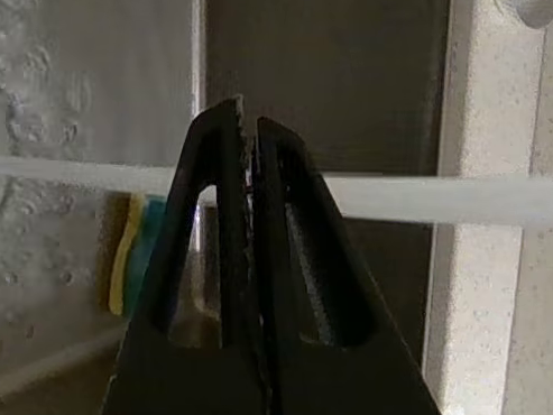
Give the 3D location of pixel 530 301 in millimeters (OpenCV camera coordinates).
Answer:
(186, 69, 582)

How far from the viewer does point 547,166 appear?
558 mm

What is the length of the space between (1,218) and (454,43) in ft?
1.05

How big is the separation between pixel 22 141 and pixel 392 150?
0.25m

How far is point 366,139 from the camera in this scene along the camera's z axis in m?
0.52

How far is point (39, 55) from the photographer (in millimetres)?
470

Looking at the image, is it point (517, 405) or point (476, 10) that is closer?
point (476, 10)

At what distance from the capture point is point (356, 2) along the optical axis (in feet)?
1.67

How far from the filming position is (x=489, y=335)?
55.0cm

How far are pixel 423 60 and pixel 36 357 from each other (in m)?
0.34

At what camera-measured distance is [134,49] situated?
0.53m

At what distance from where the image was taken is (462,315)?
0.52 metres

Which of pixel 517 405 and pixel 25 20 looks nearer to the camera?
pixel 25 20

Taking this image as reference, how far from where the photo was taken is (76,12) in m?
0.49

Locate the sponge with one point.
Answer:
(134, 251)

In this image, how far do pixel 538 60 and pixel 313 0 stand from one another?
0.542ft

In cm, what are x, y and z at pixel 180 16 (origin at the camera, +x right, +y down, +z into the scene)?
(-7.6, -15.0, 55.7)
